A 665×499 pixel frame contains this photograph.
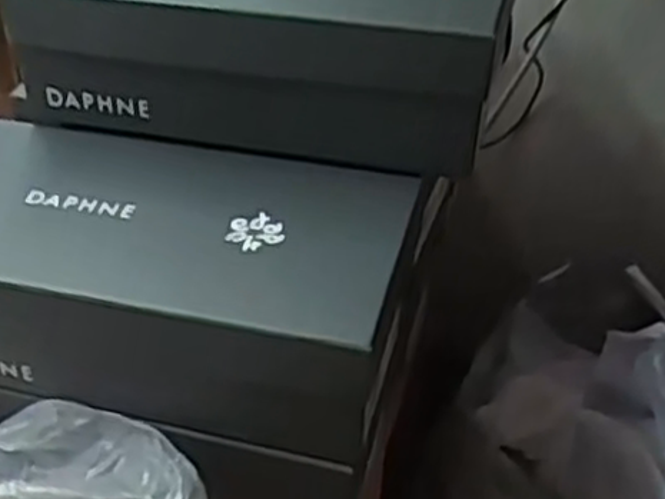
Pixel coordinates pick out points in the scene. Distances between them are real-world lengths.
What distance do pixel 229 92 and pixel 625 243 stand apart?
2.107ft

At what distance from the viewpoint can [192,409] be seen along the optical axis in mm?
574

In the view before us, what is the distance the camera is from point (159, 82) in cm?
61.7

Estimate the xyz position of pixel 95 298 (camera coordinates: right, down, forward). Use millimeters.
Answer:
(-130, 27, 532)

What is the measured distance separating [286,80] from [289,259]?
0.107 m

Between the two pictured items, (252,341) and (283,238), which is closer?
(252,341)

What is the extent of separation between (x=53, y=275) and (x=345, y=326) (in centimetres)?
16.4

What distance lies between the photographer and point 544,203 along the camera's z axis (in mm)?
1094

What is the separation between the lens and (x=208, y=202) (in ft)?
1.962

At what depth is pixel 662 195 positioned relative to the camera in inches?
43.58

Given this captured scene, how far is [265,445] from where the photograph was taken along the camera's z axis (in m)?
0.578

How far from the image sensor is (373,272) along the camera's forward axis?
1.831 feet

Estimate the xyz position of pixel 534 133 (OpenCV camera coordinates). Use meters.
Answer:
(0.198, -0.114, 1.059)

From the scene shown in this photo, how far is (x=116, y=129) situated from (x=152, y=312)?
174 mm

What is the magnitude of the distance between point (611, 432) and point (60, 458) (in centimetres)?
45.1

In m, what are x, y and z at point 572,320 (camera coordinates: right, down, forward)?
(0.237, 0.075, 1.040)

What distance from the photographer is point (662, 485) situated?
81.7 centimetres

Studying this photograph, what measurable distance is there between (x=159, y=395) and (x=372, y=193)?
180mm

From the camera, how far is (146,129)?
2.116ft
